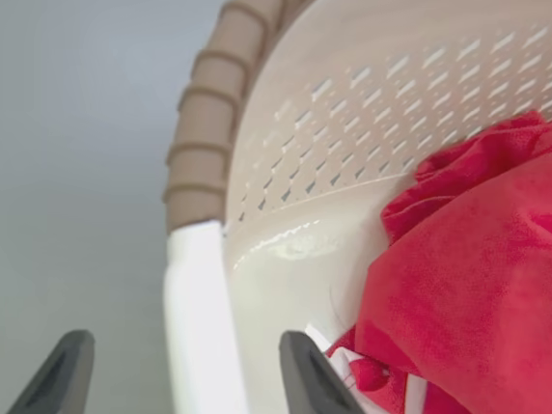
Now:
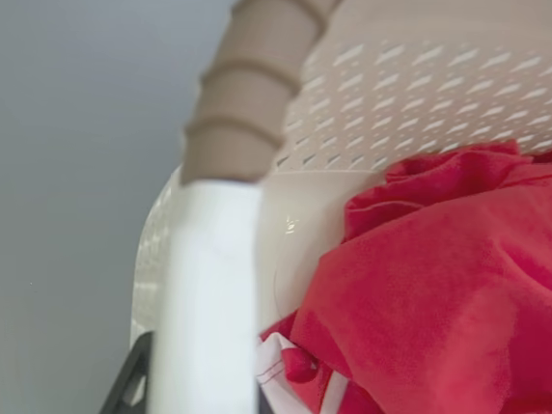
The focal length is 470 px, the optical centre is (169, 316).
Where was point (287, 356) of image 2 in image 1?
[355, 368]
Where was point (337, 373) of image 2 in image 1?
[412, 375]
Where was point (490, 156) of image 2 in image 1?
[511, 133]
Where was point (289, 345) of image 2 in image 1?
[355, 356]
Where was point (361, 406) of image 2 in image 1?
[445, 403]
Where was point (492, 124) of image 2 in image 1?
[506, 101]
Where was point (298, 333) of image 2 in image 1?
[361, 343]
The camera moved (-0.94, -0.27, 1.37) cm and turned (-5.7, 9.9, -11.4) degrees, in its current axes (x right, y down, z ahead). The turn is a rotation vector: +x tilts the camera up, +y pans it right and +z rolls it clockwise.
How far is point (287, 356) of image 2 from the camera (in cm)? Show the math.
Match in image 1: (355, 368)
Lens distortion: small
With the camera's turn undone = (355, 368) rotated by (5.7, -9.9, 11.4) degrees = (257, 346)
Shift in x = 257 - 287 = -30 px
Pixels from centre = 257 - 169 = 88 px
Depth = (focal length · move right - pixels from centre · move ahead) / shift = (470 · (-0.94) - 88 · 1.37) / (-30) = (-441.8 - 120.56) / (-30) = -562.36 / (-30) = 18.7 cm
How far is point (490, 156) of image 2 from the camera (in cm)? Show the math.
Match in image 1: (511, 133)
Lens distortion: too large to triangulate
Depth ≈ 16.7 cm
